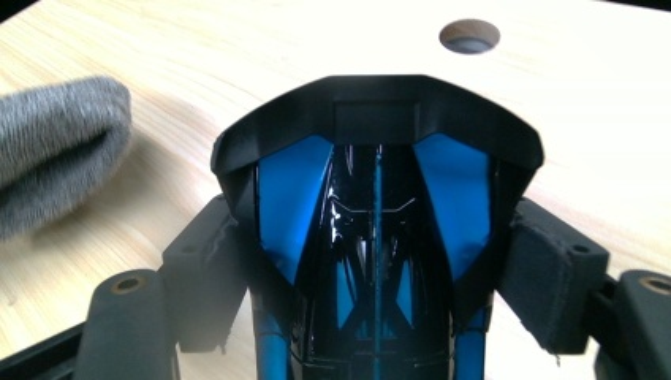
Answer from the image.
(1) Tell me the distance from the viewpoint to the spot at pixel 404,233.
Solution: About 75 mm.
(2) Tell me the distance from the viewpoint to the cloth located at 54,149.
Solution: About 199 mm.
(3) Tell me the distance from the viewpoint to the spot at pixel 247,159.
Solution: About 71 mm.
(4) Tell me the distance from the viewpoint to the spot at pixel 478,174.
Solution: About 73 mm.
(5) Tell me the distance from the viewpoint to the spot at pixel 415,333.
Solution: About 77 mm.
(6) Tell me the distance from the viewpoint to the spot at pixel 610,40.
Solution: About 263 mm.
